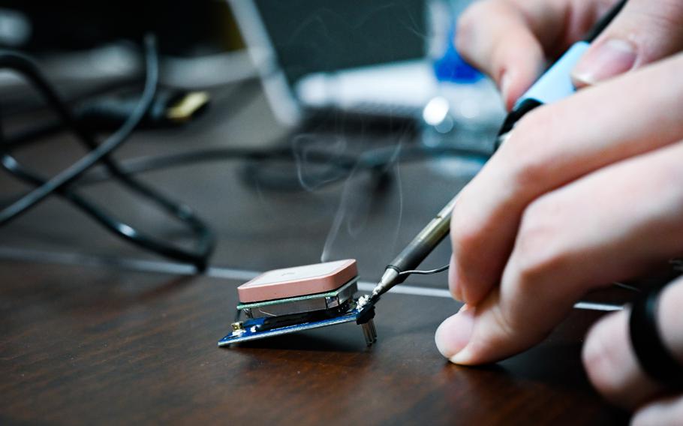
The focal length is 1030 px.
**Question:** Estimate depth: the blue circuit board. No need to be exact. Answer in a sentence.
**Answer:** The blue circuit board has a depth from the camera of 8 inches.

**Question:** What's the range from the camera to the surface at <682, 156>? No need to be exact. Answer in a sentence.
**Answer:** The range from the camera to the surface at <682, 156> is 7 inches.

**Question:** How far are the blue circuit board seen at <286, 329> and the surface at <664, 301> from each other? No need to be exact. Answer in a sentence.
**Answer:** The actual distance between the blue circuit board seen at <286, 329> and the surface at <664, 301> is close to 3 inches.

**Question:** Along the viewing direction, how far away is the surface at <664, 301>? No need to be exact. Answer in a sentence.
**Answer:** From the viewpoint of this photo, the surface at <664, 301> is 7 inches away.

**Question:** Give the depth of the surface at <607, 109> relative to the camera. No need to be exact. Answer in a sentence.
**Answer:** The surface at <607, 109> is at a depth of 7 inches.

